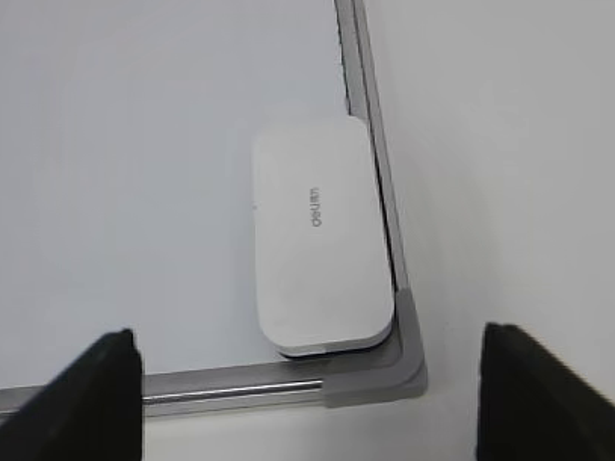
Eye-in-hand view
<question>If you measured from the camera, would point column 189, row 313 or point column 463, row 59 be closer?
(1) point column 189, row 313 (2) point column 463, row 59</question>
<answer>1</answer>
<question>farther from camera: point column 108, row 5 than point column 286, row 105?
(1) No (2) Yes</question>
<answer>2</answer>
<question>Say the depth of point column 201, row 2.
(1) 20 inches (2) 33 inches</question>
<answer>1</answer>
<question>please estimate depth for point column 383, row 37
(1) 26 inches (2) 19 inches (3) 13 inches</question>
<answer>2</answer>
